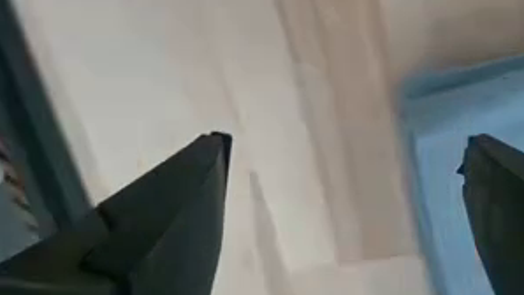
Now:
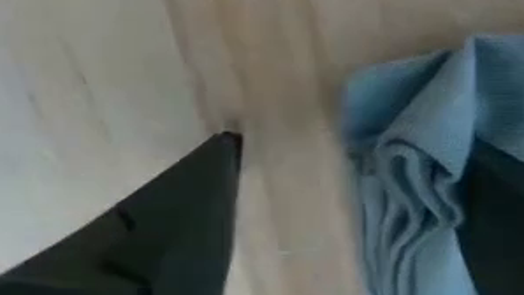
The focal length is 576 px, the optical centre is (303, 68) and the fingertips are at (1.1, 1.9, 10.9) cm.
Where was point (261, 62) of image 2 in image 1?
[346, 69]
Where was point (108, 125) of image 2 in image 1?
[237, 107]
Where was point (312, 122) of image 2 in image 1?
[385, 106]
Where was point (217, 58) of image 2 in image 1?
[316, 65]
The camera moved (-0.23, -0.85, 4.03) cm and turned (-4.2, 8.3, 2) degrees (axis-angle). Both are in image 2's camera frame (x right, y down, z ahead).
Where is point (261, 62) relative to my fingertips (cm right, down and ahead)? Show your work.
Same point in image 1: (346, 69)
Lens distortion: small
Without the rotation = (346, 69) rotated by (4.2, -8.3, -2) degrees = (262, 27)
Parallax in y = 27 − 62 = -35 px
Pixels from centre = 27 − 68 = -41 px
Depth = (focal length × move down − pixels from centre × move ahead) ÷ parallax = (576 × (-0.85) − (-41) × 4.03) ÷ (-35) = (-489.6 − (-165.23)) ÷ (-35) = -324.37 ÷ (-35) = 9.3 cm
Right of the camera = (x − centre x) × depth ÷ focal length = (261 − 303) × 9.3 ÷ 576 = -0.7 cm
Down from the camera = (y − centre y) × depth ÷ focal length = (62 − 68) × 9.3 ÷ 576 = -0.1 cm
From the fingertips = (right, down, depth) − fingertips = (-0.7, -0.1, 9.3) − (1.1, 1.9, 10.9) = (-1.8, -2.0, -1.6) cm
Would the fingertips close on that exact spot? no
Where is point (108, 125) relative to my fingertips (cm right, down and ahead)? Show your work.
Same point in image 1: (237, 107)
Lens distortion: small
Without the rotation = (237, 107) rotated by (4.2, -8.3, -2) degrees = (151, 69)
Parallax in y = 69 − 125 = -56 px
Pixels from centre = 69 − 68 = 1 px
Depth = (focal length × move down − pixels from centre × move ahead) ÷ parallax = (576 × (-0.85) − 1 × 4.03) ÷ (-56) = (-489.6 − 4.03) ÷ (-56) = -493.63 ÷ (-56) = 8.8 cm
Right of the camera = (x − centre x) × depth ÷ focal length = (108 − 303) × 8.8 ÷ 576 = -3.0 cm
Down from the camera = (y − centre y) × depth ÷ focal length = (125 − 68) × 8.8 ÷ 576 = 0.9 cm
From the fingertips = (right, down, depth) − fingertips = (-3.0, 0.9, 8.8) − (1.1, 1.9, 10.9) = (-4.1, -1.0, -2.1) cm
Would the fingertips close on that exact spot? maybe
